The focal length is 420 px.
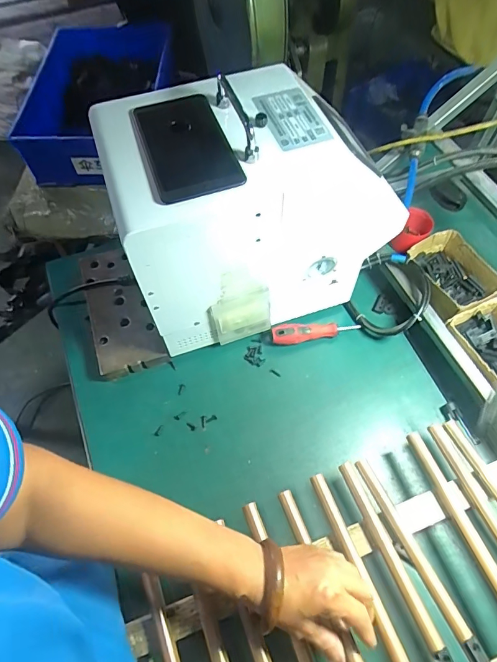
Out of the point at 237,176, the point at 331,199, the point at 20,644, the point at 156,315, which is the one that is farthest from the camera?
the point at 156,315

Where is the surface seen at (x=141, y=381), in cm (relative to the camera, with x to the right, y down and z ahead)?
(-16.3, 7.7, 63.3)

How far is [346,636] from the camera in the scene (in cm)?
41.6

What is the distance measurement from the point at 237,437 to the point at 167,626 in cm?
23.0

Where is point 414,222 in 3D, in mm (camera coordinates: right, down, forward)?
(293, -191, 732)

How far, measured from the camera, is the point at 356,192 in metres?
0.485

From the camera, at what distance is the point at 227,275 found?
50.6 cm

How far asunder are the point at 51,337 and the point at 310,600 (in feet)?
4.972

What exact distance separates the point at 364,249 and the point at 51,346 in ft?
4.574

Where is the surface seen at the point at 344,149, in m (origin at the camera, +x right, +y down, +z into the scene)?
(0.107, -0.203, 0.464)

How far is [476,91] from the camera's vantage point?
63.8cm

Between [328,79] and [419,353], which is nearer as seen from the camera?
[419,353]

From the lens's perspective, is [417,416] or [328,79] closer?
[417,416]

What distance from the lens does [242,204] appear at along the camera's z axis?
1.387 feet

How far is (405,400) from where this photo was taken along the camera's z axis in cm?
60.5

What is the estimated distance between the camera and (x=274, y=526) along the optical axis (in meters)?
0.527

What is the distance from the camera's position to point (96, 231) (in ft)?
3.701

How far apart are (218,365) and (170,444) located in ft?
0.450

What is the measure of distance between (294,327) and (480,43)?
102.7cm

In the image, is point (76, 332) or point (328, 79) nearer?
point (76, 332)

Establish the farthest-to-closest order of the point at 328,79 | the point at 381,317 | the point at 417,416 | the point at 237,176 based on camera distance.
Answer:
1. the point at 328,79
2. the point at 381,317
3. the point at 417,416
4. the point at 237,176

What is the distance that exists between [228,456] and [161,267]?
27.7 centimetres

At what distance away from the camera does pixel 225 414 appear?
603 mm
